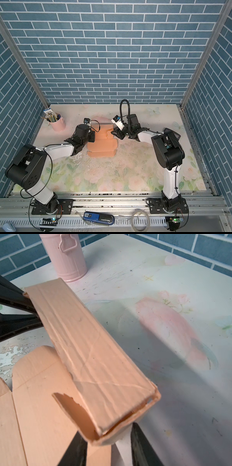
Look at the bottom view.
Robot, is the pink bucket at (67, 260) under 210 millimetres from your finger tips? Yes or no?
no

